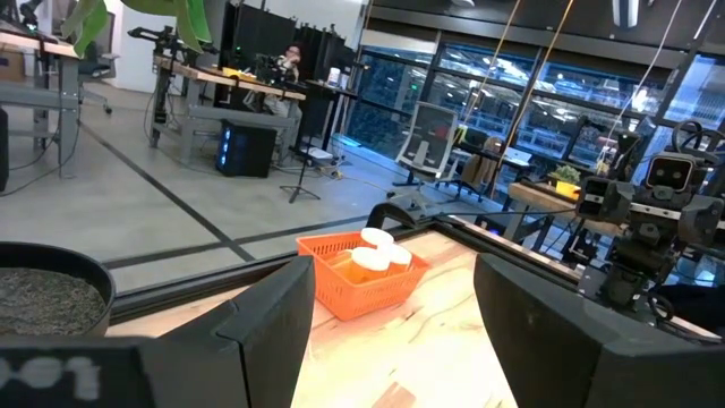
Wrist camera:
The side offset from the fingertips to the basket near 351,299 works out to 2.5 cm to the left.
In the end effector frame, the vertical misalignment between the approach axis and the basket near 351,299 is 17.1 cm down.
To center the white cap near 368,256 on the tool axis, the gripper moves 0.7 cm to the left and 14.6 cm down.
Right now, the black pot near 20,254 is 24.5 cm from the gripper tips.
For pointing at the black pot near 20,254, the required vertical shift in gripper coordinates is down.
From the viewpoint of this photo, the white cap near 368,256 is 43.1 cm away.
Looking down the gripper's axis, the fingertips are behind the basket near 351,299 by 23.8 cm.
